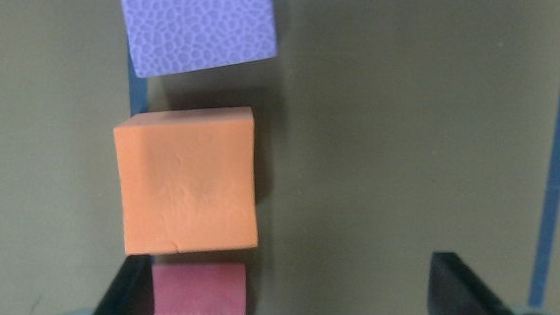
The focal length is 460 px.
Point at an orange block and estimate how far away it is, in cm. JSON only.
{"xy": [184, 160], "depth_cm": 20.4}
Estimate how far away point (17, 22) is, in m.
0.241
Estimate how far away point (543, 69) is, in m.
0.253
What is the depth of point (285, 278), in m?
0.278
